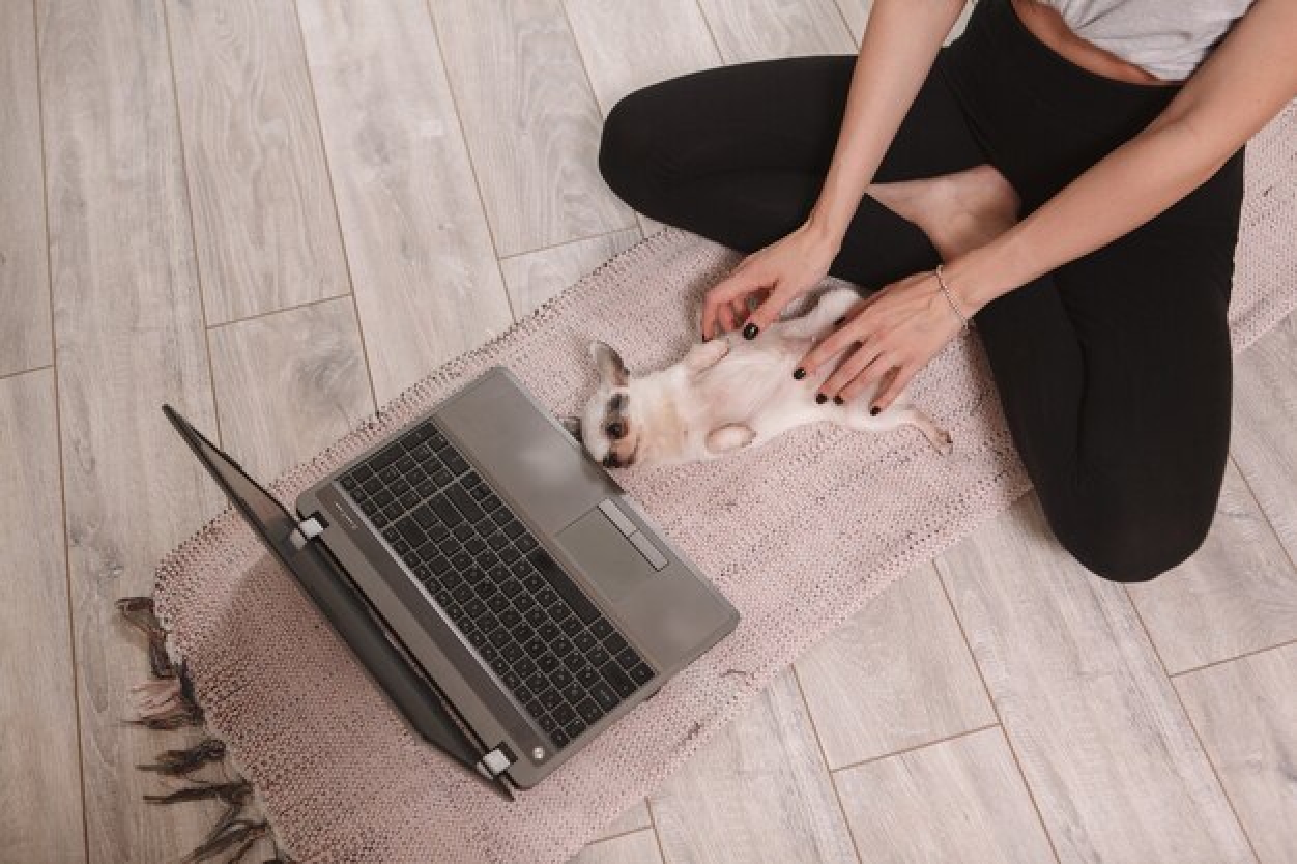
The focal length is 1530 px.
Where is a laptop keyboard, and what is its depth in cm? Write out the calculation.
Location: (496, 585)
Opposite edges: (380, 452), (608, 709)
Apparent size = √((608 − 380)² + (709 − 452)²) = 344 px
Real size ≈ 27.7 cm
Distance from the camera = focal length × real size / apparent size = 1530 × 27.7 / 344 = 123.2 cm
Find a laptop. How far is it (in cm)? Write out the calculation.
Location: (487, 579)
Opposite edges: (164, 409), (670, 678)
Apparent size = √((670 − 164)² + (678 − 409)²) = 573 px
Real size ≈ 46.0 cm
Distance from the camera = focal length × real size / apparent size = 1530 × 46.0 / 573 = 122.8 cm
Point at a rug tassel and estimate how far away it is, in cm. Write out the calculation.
Location: (208, 792)
Opposite edges: (146, 798), (251, 790)
Apparent size = √((251 − 146)² + (798 − 790)²) = 105 px
Real size ≈ 8.8 cm
Distance from the camera = focal length × real size / apparent size = 1530 × 8.8 / 105 = 128.2 cm
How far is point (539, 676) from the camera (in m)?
1.202
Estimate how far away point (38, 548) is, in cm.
135.4
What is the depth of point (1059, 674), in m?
1.325
